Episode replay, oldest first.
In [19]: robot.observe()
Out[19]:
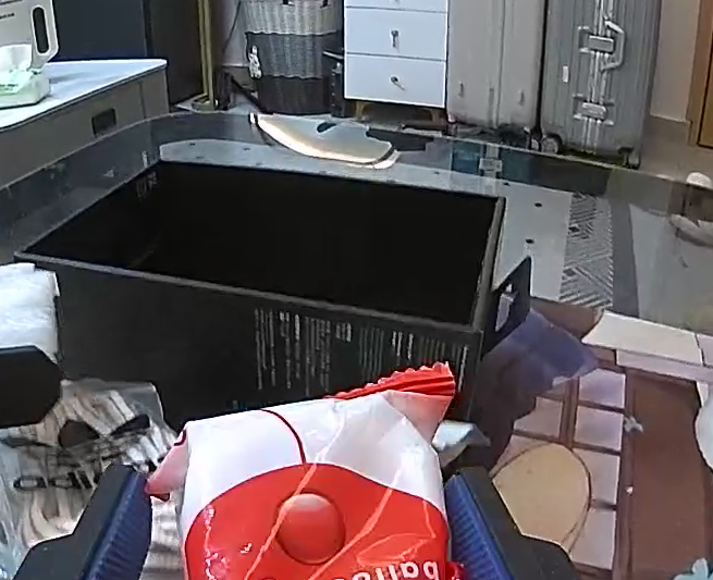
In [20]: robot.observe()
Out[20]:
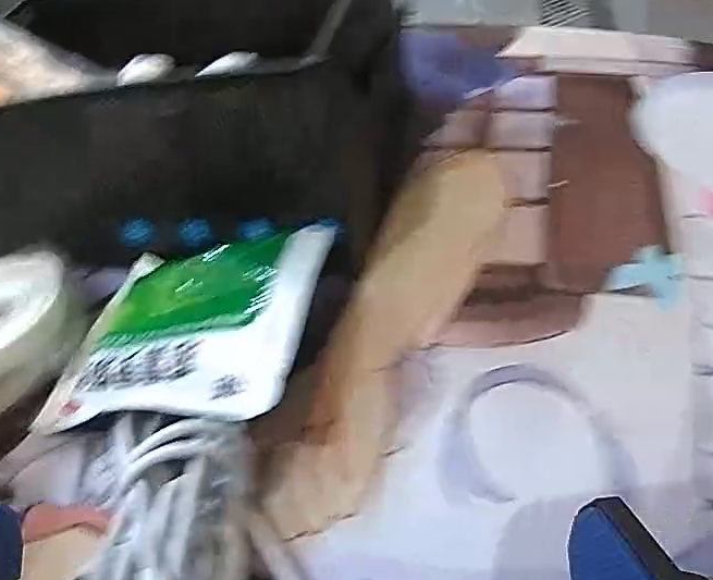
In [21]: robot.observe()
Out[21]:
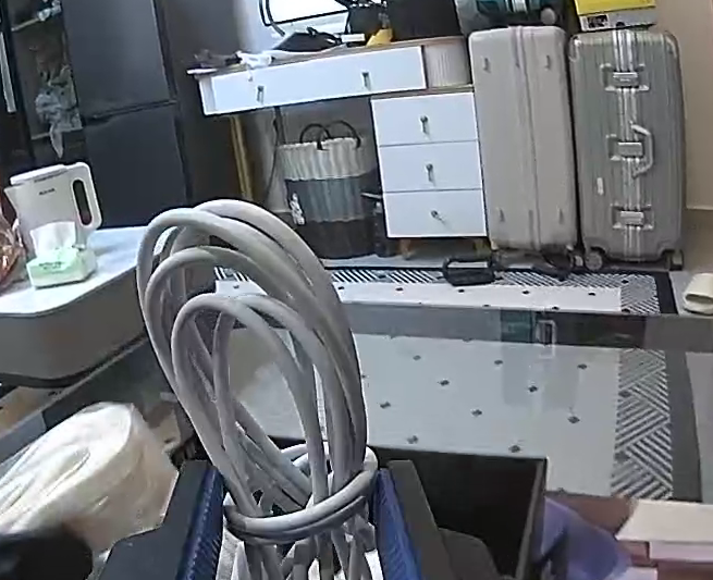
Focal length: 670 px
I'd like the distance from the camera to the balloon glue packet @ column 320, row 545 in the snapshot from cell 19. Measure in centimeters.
approximately 9.8 cm
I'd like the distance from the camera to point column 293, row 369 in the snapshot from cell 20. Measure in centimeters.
approximately 18.7 cm
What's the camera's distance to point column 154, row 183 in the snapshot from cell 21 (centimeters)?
approximately 248.1 cm
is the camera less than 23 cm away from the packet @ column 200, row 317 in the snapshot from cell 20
yes
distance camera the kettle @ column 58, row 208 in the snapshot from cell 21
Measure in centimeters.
approximately 137.6 cm
